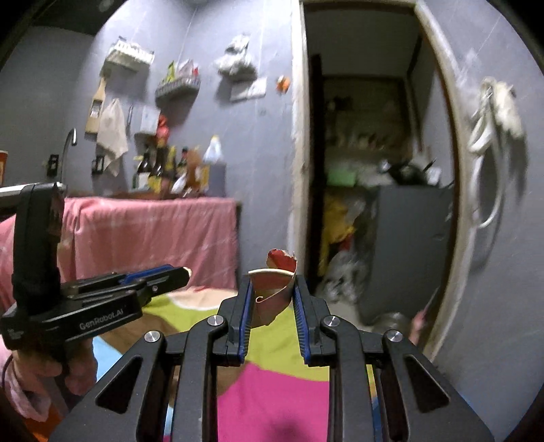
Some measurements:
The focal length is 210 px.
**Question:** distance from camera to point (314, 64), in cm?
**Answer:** 131.2 cm

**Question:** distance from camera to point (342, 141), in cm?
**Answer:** 179.9 cm

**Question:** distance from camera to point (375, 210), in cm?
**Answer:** 102.8 cm

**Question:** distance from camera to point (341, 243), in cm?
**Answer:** 162.5 cm

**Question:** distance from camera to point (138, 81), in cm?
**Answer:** 72.4 cm

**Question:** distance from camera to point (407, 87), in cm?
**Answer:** 135.6 cm

